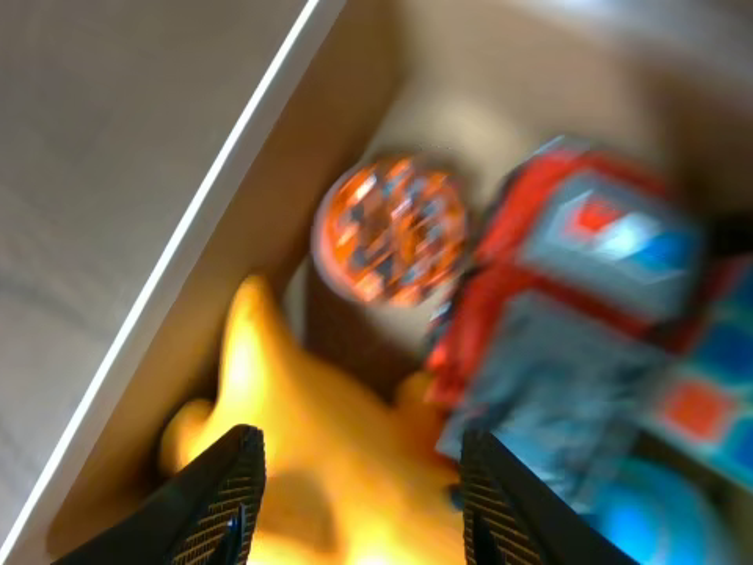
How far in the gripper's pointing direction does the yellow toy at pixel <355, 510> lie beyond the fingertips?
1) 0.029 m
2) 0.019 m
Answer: 1
